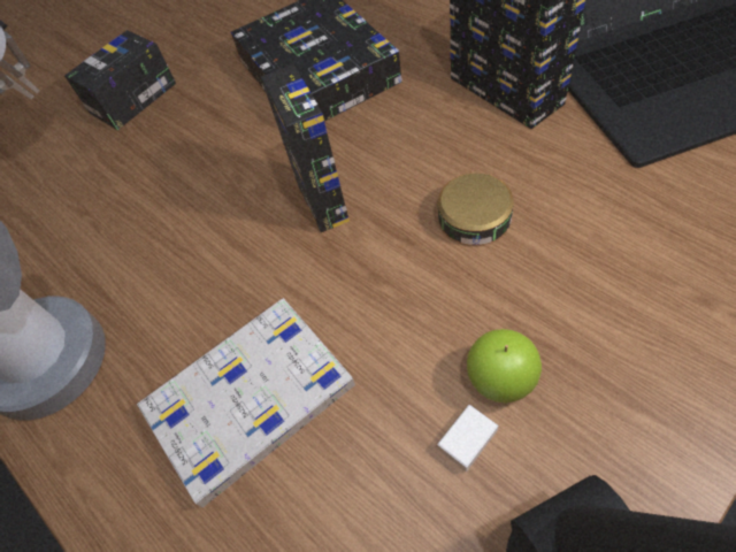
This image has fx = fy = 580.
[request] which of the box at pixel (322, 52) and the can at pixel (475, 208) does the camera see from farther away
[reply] The box.
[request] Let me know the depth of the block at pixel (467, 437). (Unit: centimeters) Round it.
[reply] Roughly 53 centimeters.
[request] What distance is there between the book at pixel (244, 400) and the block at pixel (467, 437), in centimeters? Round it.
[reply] Roughly 22 centimeters.
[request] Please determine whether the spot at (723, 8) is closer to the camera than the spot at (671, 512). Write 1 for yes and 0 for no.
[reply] 0
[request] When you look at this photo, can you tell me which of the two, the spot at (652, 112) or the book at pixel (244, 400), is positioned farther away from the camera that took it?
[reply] The spot at (652, 112).
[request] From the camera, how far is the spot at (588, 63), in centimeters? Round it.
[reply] Roughly 78 centimeters.
